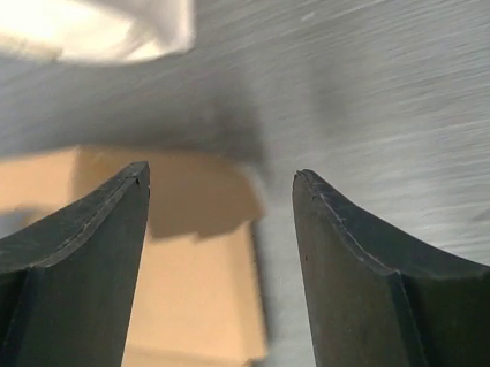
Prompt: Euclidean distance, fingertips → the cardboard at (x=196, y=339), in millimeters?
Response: 266 mm.

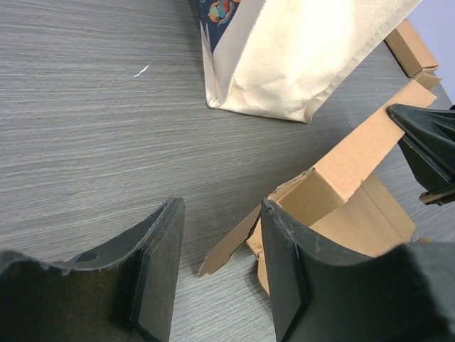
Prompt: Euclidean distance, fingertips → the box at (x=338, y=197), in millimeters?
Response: 74 mm.

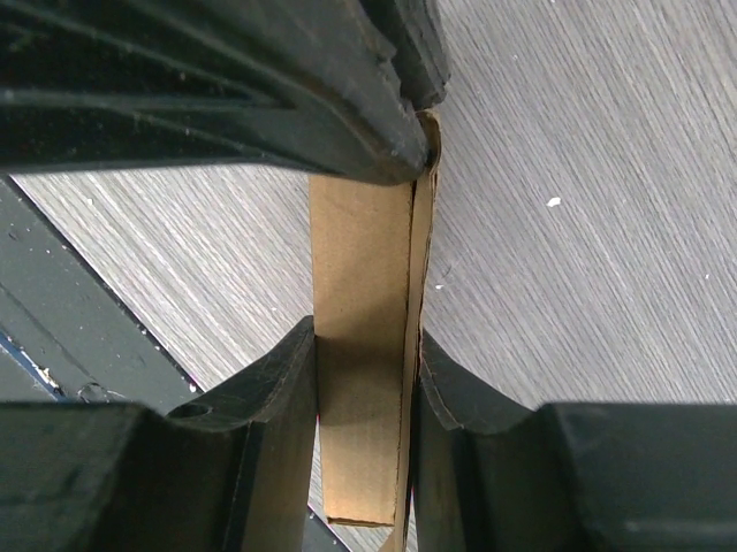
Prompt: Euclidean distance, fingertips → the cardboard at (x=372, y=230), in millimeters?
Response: 50 mm.

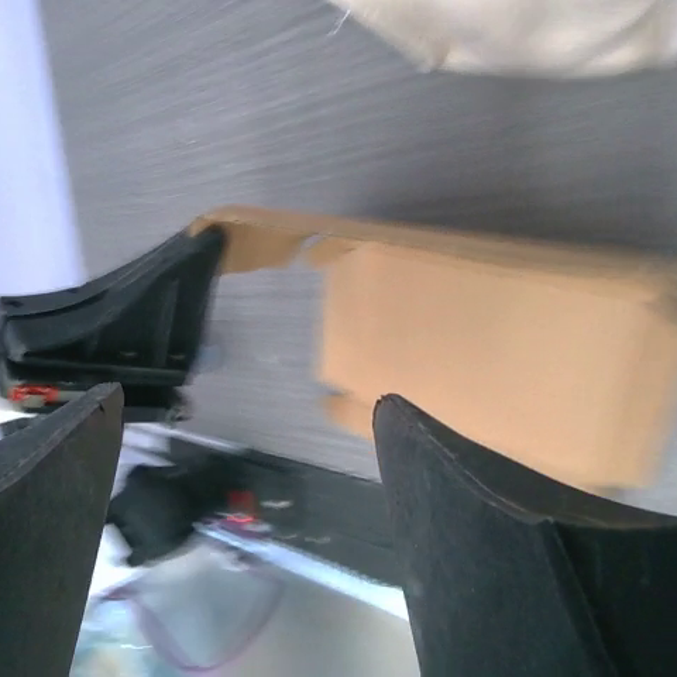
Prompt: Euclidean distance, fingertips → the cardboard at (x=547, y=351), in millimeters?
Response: 292 mm.

